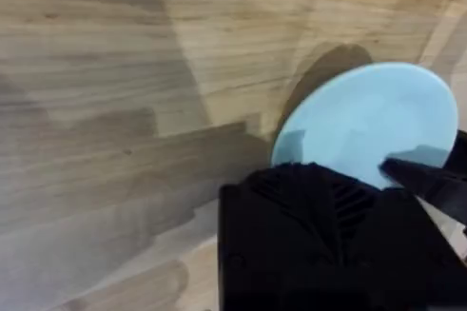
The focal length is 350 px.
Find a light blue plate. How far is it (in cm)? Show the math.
Pixel: (379, 114)
Endpoints: (299, 105), (453, 139)
Size in pixels = √((453 - 299)² + (139 - 105)²) = 158 px
Physical size ≈ 8.3 cm
Distance = focal length · physical size / size in pixels = 350 · 8.3 / 158 = 18.4 cm
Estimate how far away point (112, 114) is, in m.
0.131
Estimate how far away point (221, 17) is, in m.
0.142
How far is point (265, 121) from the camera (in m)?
0.186
